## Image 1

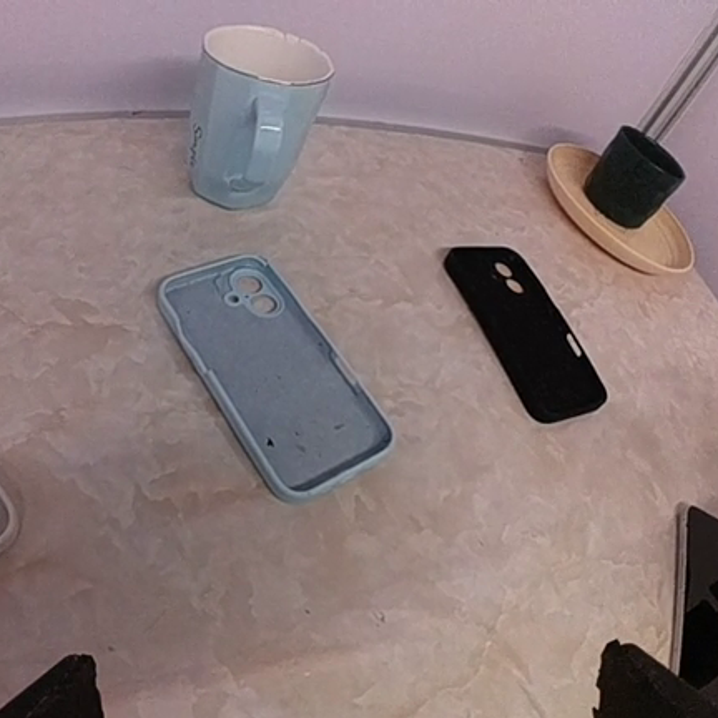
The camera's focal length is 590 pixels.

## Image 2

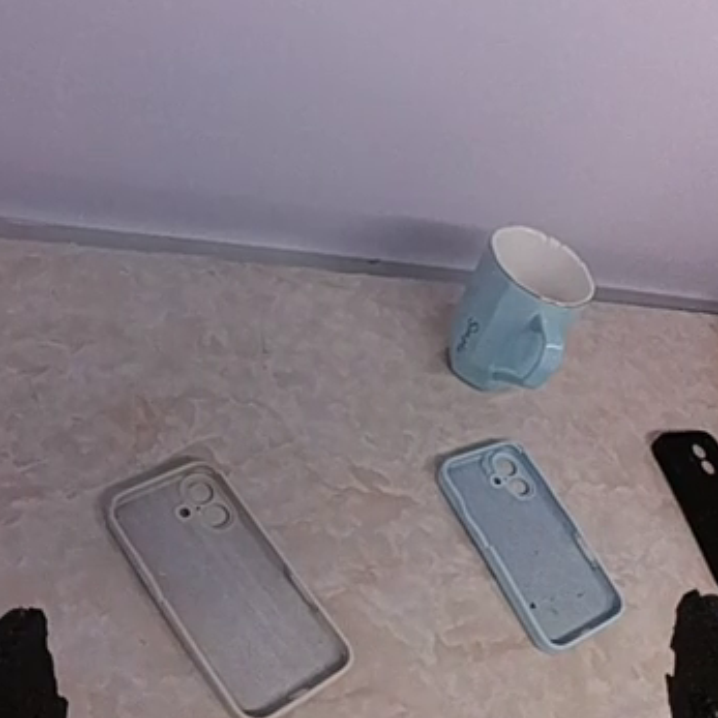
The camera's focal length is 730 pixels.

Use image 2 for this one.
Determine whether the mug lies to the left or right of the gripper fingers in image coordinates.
right

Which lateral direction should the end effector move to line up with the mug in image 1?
left

